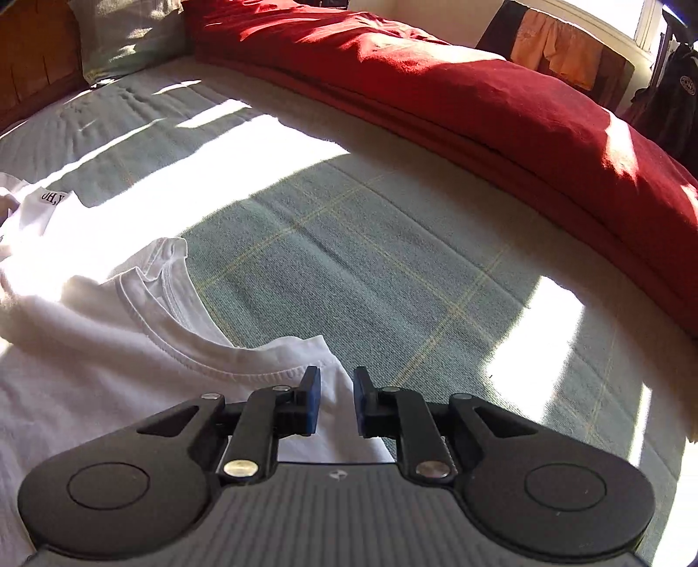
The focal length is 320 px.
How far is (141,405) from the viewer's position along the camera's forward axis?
0.171m

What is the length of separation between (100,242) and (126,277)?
113 mm

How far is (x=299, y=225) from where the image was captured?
0.972 ft

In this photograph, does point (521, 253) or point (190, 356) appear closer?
point (190, 356)

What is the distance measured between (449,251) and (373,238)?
0.074 metres

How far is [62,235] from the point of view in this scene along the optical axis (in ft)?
0.838

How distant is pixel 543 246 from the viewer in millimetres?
316

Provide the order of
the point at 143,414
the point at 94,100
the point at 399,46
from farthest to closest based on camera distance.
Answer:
the point at 94,100 > the point at 399,46 > the point at 143,414

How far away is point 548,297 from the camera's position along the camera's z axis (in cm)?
27.0

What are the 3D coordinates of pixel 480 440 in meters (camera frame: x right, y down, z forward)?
(0.033, 0.032, 0.064)

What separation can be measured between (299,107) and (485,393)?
502 millimetres

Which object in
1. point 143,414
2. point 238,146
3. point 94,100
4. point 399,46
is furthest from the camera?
point 94,100

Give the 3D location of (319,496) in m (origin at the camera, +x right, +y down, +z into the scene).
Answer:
(-0.003, 0.035, 0.050)

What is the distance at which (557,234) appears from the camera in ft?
1.097

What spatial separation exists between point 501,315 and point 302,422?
22.1cm

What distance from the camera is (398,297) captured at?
255 millimetres

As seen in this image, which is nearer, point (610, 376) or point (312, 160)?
point (610, 376)

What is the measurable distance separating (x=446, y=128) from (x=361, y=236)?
0.253 m

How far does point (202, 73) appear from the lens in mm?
606

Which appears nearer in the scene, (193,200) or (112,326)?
(112,326)

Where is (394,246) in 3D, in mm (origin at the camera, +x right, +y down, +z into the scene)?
(52, -49, 291)

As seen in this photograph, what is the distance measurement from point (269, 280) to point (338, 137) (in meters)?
0.271

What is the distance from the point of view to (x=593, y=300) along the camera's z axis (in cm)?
27.4
